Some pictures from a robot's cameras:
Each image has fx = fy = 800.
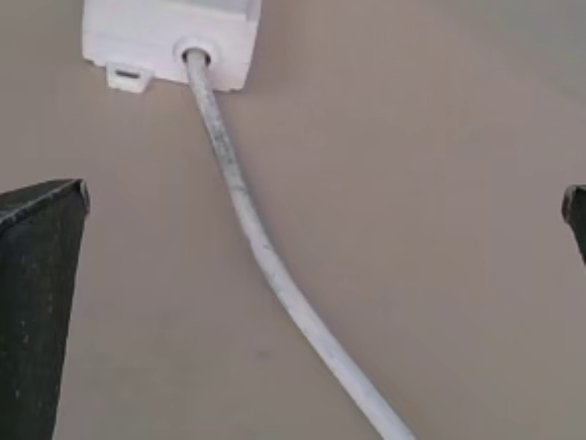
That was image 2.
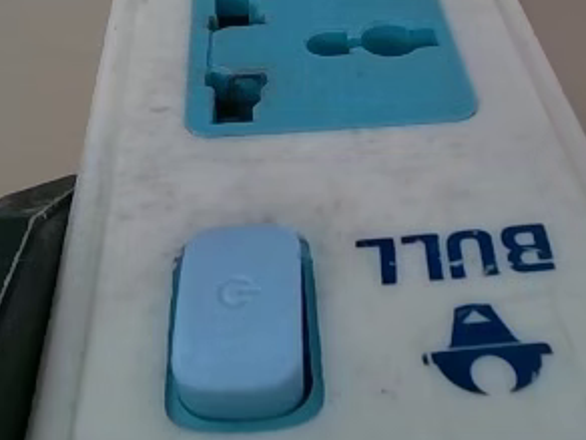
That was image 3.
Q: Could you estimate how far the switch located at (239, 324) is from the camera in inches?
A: 2.6
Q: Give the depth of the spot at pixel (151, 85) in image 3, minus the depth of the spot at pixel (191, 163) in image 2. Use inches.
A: -7.2
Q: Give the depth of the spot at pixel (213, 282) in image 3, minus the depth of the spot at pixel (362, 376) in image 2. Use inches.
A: -6.8
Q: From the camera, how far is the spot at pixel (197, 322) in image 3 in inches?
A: 2.6
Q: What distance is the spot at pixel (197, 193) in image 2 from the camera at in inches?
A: 10.5
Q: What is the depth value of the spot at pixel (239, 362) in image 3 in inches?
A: 2.5
